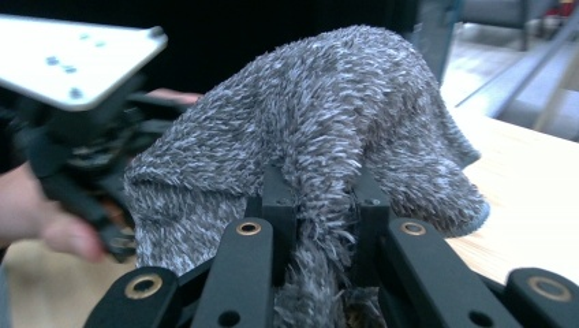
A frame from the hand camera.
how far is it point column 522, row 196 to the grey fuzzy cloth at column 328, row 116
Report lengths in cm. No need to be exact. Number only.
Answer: 34
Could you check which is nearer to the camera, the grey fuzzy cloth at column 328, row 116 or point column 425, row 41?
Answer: grey fuzzy cloth at column 328, row 116
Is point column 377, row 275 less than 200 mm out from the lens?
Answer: Yep.
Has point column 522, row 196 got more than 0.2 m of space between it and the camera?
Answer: Yep.
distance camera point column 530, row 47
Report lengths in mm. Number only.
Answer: 2538
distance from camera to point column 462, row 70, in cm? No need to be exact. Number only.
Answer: 221
